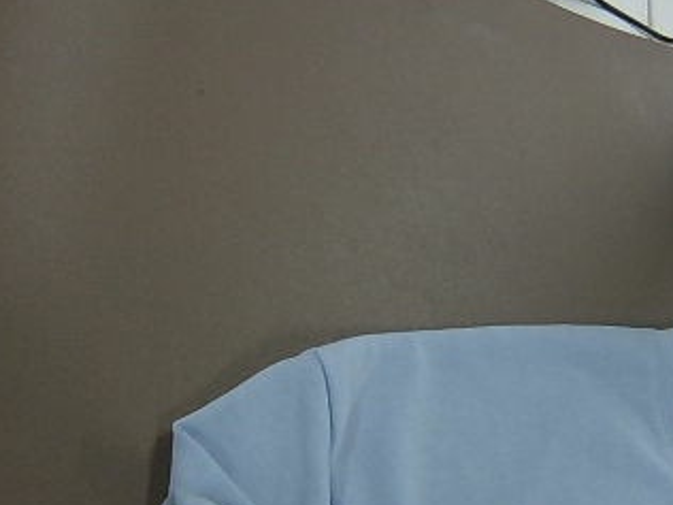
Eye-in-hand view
- From this vantage point, how far off is the surface at [518, 495]? Answer in cm. Digits only.
= 31.5
- Tell me which of the surface at [639, 9] and the surface at [367, 167] is more distant from the lens.
= surface at [639, 9]
- how far apart the surface at [639, 9] and the surface at [601, 448]
Answer in cm. Digits only.
= 40.2
